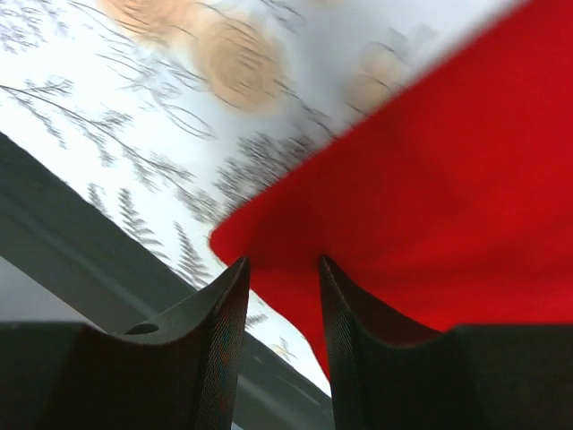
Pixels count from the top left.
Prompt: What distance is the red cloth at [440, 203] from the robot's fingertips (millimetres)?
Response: 67 millimetres

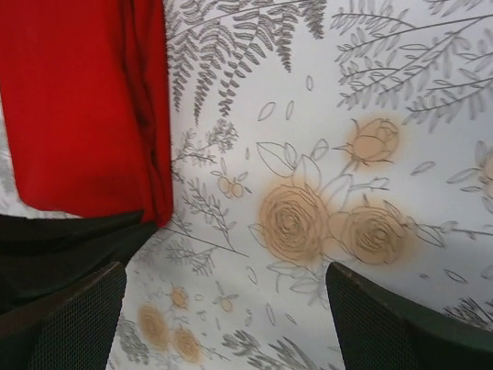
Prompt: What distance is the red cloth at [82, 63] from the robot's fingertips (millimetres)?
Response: 175 millimetres

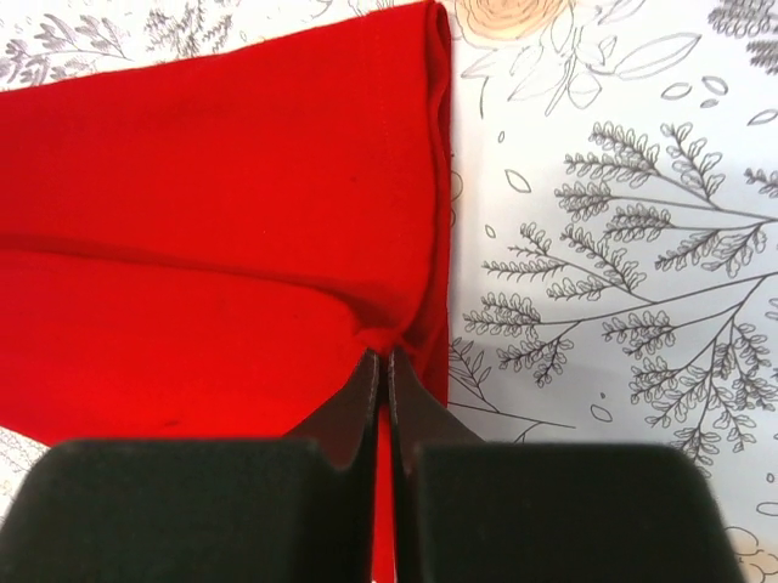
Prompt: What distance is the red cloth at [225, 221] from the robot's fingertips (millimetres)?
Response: 94 millimetres

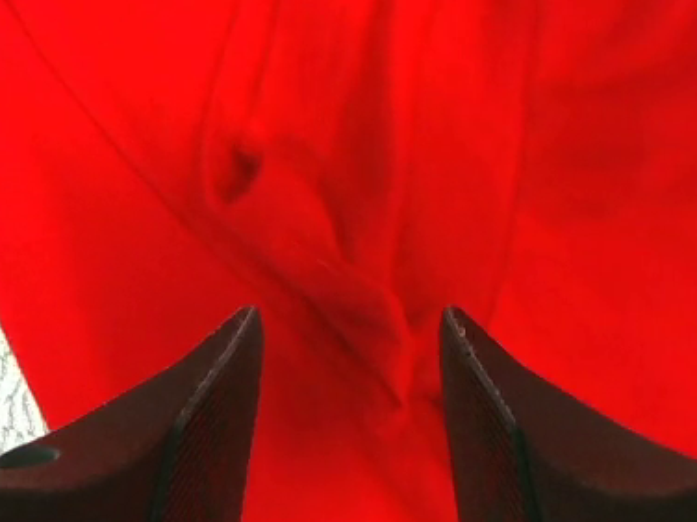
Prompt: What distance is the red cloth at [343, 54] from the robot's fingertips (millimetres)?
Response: 77 millimetres

